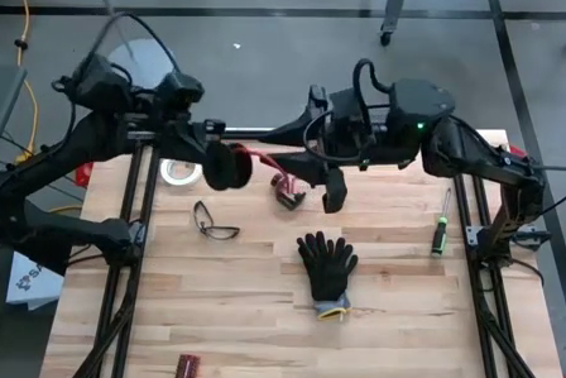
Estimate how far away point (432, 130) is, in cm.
50.7
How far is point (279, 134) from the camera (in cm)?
53.1
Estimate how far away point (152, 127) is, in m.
0.59
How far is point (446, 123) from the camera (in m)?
0.54
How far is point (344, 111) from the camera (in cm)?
46.3
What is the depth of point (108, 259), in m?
0.94
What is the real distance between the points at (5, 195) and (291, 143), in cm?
46.2
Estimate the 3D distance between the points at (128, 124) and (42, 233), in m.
0.40
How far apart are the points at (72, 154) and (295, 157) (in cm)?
37.9
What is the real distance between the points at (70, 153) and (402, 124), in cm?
51.0
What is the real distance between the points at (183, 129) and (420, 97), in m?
0.33
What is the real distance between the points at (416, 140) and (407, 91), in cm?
6.5
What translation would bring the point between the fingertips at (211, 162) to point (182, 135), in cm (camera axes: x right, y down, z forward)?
-4.2, -3.8, 0.1
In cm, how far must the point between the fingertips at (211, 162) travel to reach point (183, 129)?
6.4
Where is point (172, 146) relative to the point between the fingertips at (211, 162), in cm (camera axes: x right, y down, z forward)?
-6.0, -2.5, 1.5
